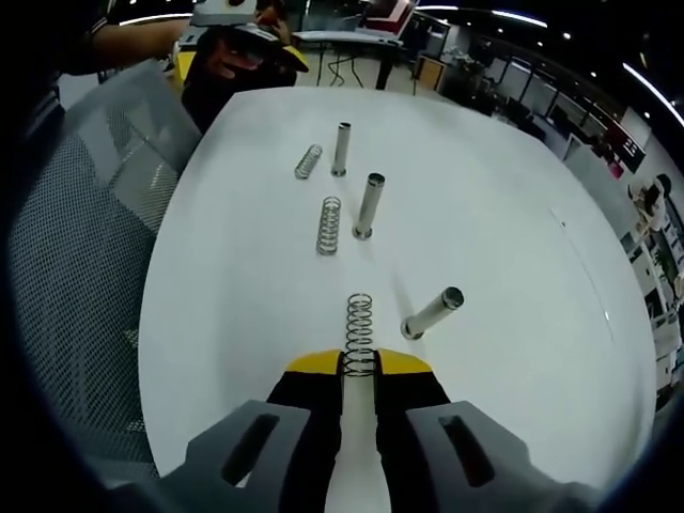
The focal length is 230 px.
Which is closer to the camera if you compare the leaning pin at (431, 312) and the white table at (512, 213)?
Looks like the leaning pin.

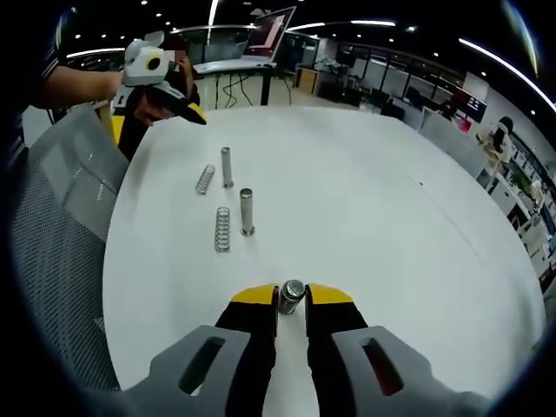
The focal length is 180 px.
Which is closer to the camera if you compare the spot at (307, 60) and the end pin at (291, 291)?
Looks like the end pin at (291, 291).

